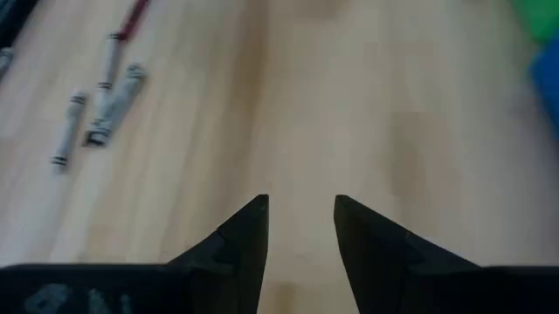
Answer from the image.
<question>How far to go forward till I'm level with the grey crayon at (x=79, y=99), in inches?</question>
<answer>6.4 in</answer>
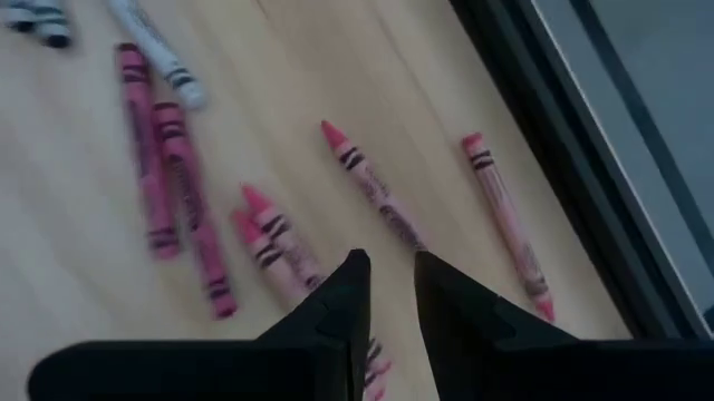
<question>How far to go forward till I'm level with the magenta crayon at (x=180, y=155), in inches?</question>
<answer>1.4 in</answer>
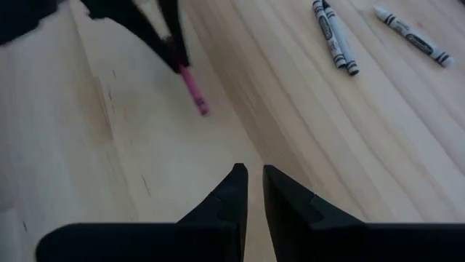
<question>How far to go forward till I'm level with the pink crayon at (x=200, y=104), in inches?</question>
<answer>4.6 in</answer>
